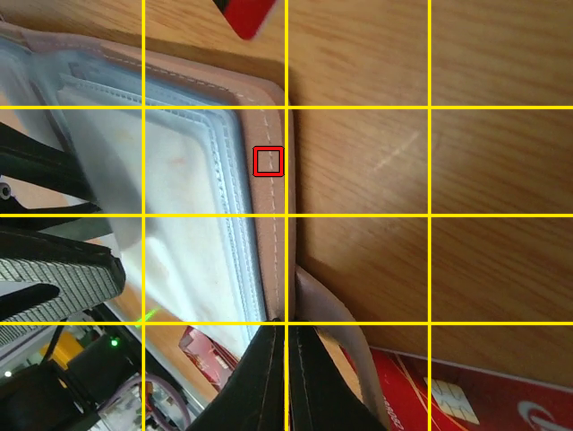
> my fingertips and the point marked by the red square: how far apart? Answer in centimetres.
5.3 cm.
